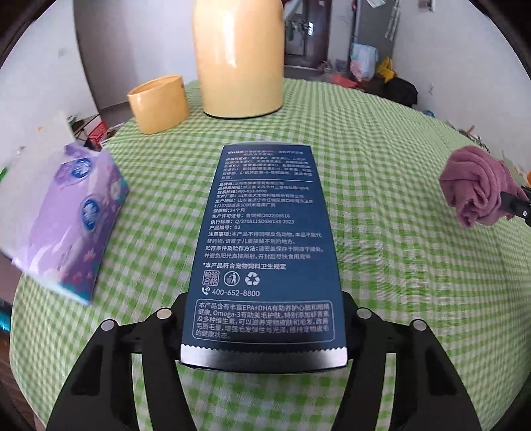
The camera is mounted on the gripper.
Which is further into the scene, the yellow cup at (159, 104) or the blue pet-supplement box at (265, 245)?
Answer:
The yellow cup.
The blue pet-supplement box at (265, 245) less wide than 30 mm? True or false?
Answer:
False.
